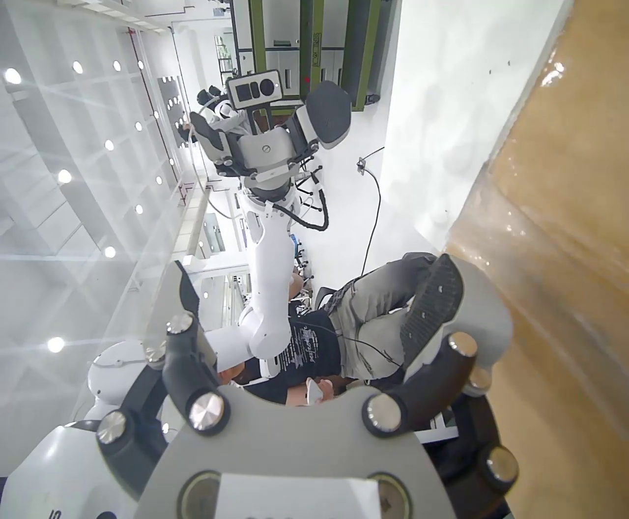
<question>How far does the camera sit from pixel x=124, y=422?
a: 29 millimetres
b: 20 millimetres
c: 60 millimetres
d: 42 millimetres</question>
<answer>c</answer>
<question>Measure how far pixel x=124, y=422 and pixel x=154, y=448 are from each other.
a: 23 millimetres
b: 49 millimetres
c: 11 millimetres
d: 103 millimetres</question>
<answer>c</answer>
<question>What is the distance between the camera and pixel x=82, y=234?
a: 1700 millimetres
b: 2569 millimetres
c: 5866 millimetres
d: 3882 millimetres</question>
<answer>d</answer>
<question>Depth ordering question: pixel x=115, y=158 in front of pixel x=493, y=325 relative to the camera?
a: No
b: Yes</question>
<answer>a</answer>
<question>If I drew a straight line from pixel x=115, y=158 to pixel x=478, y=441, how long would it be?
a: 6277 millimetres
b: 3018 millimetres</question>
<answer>a</answer>
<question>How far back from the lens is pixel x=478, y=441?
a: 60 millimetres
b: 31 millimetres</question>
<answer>a</answer>
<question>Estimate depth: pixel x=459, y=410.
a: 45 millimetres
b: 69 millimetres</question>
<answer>b</answer>
